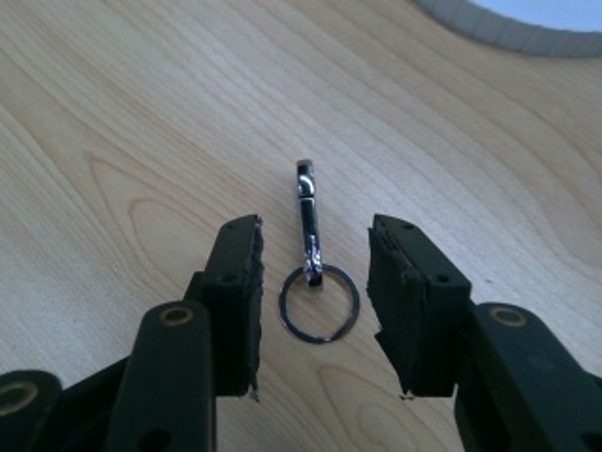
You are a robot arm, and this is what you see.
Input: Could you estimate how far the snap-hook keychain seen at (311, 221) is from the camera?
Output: 15.5 cm
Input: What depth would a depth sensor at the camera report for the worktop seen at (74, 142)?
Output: 17.2 cm
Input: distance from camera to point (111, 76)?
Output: 17.8 cm
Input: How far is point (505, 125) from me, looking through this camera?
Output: 16.8 cm
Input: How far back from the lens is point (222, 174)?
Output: 16.7 cm
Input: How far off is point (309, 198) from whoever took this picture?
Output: 15.5 cm
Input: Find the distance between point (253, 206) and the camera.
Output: 16.4 cm
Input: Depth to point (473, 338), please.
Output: 7.2 cm
